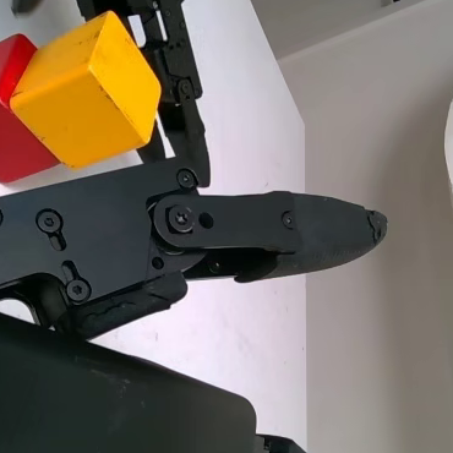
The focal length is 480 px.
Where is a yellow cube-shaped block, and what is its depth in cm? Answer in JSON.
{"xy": [86, 96], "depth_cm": 21.1}
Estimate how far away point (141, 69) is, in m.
0.238
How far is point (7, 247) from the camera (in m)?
0.076
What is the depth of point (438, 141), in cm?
100.0
